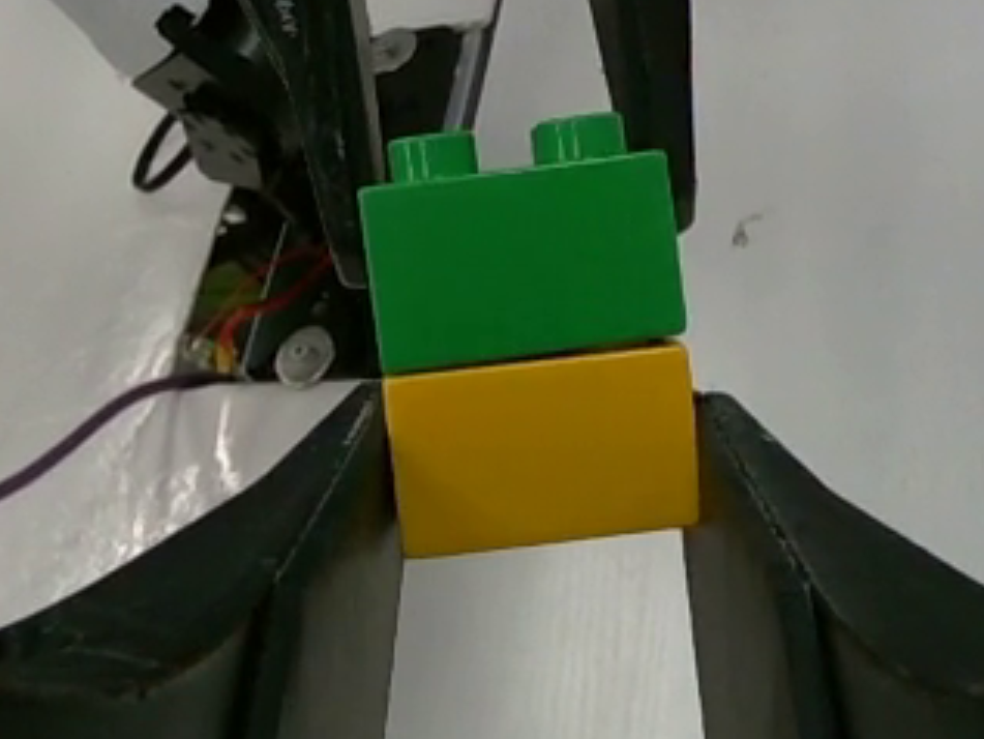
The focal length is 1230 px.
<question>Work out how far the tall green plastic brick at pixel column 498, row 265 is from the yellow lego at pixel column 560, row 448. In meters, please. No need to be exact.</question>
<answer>0.02 meters or so.</answer>
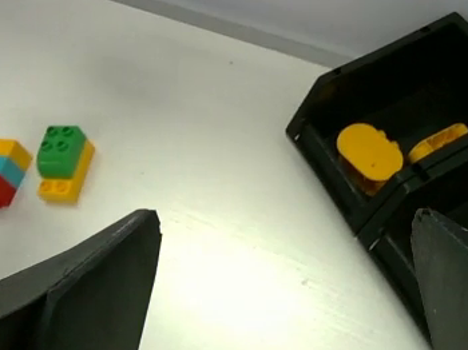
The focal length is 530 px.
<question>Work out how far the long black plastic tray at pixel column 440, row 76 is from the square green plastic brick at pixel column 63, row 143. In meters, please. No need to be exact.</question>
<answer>0.36 meters or so.</answer>
